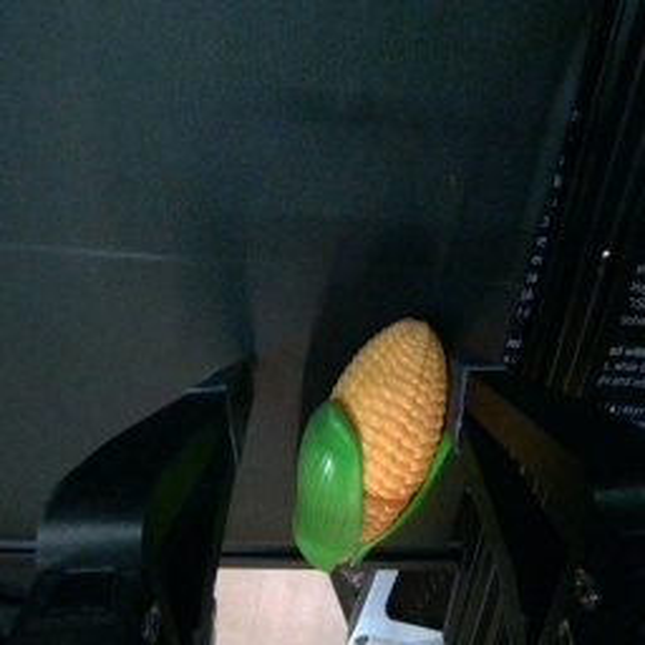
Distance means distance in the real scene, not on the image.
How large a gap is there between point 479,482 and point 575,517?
0.130ft

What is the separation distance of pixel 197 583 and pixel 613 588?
89 mm

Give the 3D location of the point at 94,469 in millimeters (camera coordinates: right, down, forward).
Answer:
(-46, 22, 78)

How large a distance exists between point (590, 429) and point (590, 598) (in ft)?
0.082

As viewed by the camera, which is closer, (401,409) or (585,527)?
(585,527)

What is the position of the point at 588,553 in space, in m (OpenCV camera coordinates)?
(0.049, 0.033, 0.073)

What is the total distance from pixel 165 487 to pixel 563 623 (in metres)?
0.084

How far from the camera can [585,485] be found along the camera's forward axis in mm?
72

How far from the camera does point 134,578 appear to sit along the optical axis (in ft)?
0.227

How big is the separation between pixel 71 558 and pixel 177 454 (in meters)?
0.022

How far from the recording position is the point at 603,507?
0.233 feet

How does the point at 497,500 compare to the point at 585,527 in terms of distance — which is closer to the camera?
the point at 585,527

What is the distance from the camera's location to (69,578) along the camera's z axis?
69 millimetres

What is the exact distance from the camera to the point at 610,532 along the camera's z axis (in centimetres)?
7.1

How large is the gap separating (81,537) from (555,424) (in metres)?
0.096

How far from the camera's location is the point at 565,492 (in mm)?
78

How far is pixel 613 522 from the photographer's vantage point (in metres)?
0.071

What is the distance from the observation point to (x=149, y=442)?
0.288 feet

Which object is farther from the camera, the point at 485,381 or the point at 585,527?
the point at 485,381

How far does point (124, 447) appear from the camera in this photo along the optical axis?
86 mm

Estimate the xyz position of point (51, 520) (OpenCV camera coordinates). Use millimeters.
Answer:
(-49, 27, 70)
